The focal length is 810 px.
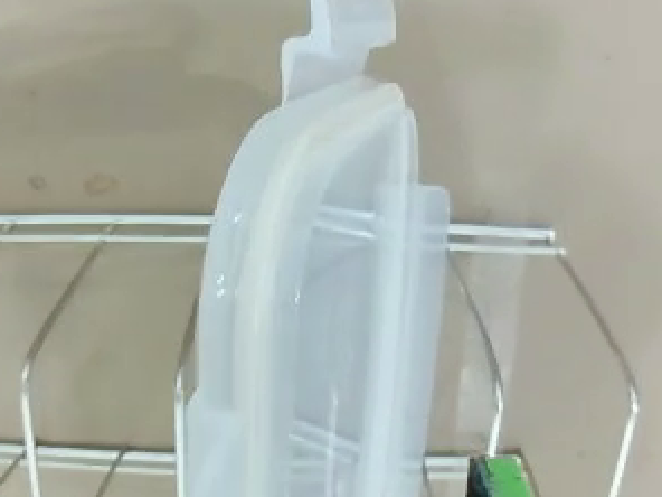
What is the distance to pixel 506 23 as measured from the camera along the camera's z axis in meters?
0.249

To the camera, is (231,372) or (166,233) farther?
(166,233)

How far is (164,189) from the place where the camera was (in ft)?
0.870

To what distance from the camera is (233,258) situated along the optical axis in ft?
0.385

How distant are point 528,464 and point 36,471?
18.5cm

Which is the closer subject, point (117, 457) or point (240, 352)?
point (240, 352)

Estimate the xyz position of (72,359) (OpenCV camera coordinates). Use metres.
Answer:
(-0.093, 0.039, 0.280)

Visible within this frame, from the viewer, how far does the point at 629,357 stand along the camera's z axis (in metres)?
0.272

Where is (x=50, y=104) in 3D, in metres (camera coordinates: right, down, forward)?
(-0.093, -0.050, 0.259)

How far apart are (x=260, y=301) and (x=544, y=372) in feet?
0.596

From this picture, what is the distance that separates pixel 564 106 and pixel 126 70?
5.60 inches

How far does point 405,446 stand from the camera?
0.903ft

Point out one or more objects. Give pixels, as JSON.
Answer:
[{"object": "clear plastic snap-on lid", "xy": [300, 430]}]

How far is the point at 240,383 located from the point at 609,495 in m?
0.213

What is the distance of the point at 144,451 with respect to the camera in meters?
0.288

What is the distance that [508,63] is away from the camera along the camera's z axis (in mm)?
251

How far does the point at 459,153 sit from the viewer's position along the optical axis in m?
0.258

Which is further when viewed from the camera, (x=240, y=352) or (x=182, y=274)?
(x=182, y=274)
